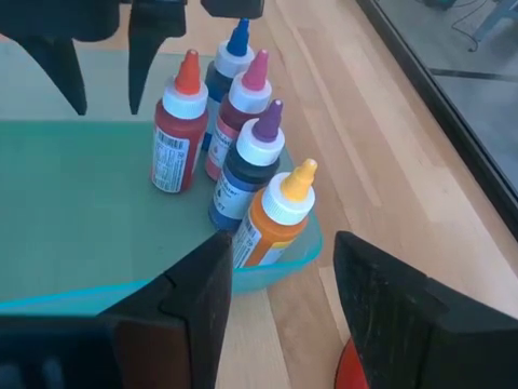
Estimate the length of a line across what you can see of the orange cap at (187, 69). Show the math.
True size ≈ 2.4 cm
Opposite edges: (187, 51), (187, 94)
Size in pixels = 94 - 51 = 43 px
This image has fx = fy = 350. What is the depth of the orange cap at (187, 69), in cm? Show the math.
Depth = focal length · true size / size in pixels = 350 · 2.4 / 43 = 19.5 cm
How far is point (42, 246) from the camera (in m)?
0.234
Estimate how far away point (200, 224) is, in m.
0.277
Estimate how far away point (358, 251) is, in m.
0.090
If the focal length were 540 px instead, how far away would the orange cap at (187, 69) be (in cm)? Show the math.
Depth = focal length · true size / size in pixels = 540 · 2.4 / 43 = 30.1 cm
